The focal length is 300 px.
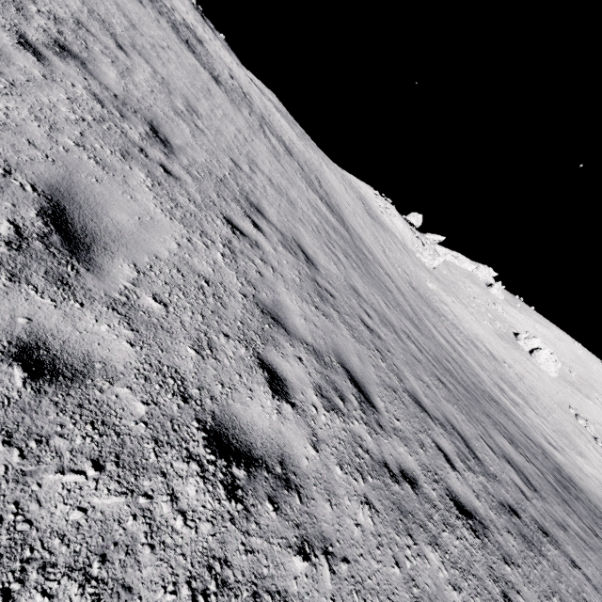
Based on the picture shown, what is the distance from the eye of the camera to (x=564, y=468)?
63.2 feet

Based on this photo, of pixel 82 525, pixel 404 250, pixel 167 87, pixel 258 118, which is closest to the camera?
pixel 82 525

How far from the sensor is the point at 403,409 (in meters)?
5.50

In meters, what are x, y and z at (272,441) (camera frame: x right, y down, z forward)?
(-0.25, 1.24, 2.65)

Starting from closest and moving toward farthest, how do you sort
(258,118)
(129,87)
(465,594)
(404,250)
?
(465,594) → (129,87) → (258,118) → (404,250)

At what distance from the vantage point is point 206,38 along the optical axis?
23.1 metres

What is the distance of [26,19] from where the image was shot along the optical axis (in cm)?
486

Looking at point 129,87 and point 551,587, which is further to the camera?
point 129,87

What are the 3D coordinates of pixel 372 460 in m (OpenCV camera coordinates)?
(0.85, 1.91, 3.61)

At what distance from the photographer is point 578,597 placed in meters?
5.37

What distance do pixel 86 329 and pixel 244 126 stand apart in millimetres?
13498

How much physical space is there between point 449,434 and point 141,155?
786 centimetres

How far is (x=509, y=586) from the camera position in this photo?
390 cm

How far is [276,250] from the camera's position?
20.7ft

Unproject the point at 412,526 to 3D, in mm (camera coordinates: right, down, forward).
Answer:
(1216, 2457, 3283)

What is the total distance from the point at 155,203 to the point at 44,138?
1.20m

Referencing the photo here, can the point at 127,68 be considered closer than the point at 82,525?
No

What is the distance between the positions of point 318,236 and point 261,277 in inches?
250

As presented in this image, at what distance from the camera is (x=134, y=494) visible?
5.41ft

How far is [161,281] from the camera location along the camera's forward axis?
302cm

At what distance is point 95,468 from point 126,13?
1385 centimetres

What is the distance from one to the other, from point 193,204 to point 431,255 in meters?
49.2

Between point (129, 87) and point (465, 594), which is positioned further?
point (129, 87)
